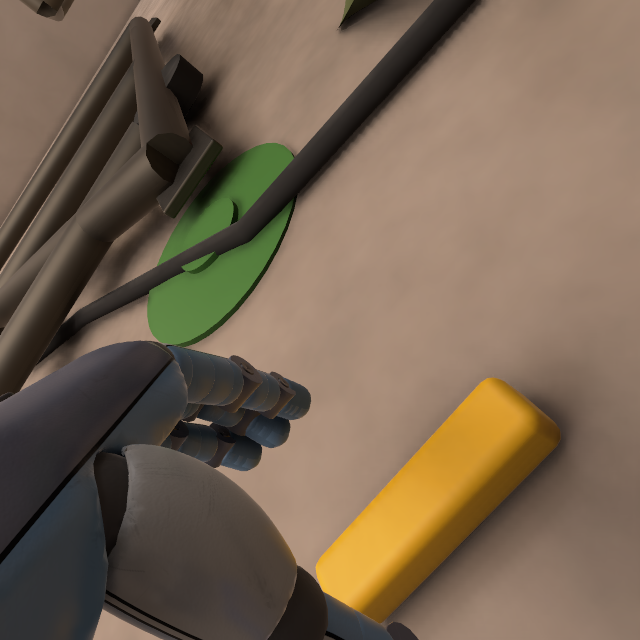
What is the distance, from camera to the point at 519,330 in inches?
8.16

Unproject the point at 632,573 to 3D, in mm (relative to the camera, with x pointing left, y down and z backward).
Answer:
(-96, 77, -147)

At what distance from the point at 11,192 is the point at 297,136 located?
2583 millimetres

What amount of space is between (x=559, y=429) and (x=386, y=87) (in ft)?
0.900

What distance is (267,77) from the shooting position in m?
0.570

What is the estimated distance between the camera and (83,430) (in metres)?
0.076

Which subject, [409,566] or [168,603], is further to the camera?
[409,566]

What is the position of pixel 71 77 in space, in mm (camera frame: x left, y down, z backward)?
(1200, -1171, -2327)

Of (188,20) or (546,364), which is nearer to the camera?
(546,364)

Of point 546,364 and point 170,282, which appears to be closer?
point 546,364

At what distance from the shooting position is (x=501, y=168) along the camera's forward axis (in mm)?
253

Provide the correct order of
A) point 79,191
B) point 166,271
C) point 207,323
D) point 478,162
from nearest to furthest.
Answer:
1. point 478,162
2. point 207,323
3. point 166,271
4. point 79,191

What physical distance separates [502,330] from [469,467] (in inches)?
2.80

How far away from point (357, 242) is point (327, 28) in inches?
12.48

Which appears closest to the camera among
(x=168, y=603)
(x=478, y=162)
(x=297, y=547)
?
(x=168, y=603)

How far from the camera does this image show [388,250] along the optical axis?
289mm

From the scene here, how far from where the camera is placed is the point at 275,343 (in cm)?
33.1

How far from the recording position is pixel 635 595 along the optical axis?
145 mm

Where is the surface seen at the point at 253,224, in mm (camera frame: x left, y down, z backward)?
(55, -78, -396)

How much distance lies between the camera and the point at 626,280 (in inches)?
7.27

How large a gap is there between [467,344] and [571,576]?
0.323 ft

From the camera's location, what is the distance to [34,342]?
0.622 metres

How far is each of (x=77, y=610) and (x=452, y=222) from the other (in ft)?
0.797
